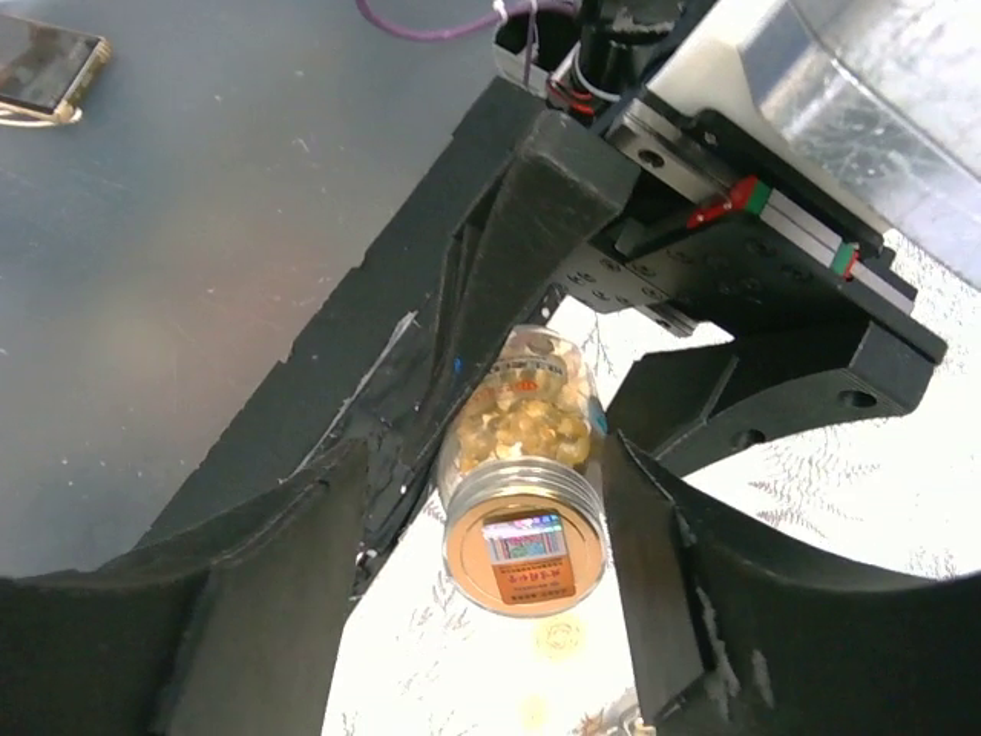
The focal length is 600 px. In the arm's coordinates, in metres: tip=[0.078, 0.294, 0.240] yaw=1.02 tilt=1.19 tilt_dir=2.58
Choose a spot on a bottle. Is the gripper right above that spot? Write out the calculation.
Bottle: at (518, 483)
Where the gripper would land: (485, 452)
Gap right in the picture ≈ 0.008 m
Gap up in the picture ≈ -0.009 m
Picture right, in the arm's axes = (cos(yaw), sin(yaw)) = (cos(1.02), sin(1.02)) = (0.523, 0.852)
Picture up, in the arm's axes = (-sin(yaw), cos(yaw)) = (-0.852, 0.523)
Move = gap right × picture right + gap up × picture up = 0.008 × (0.523, 0.852) + (-0.009) × (-0.852, 0.523) = (0.012, 0.002) m
New position = tip + move = (0.078, 0.294) + (0.012, 0.002) = (0.090, 0.296) m
Length of the move = √(0.012² + 0.002²) = 0.012 m
Lined up (within 0.02 m)? 0.012 < 0.02, so yes
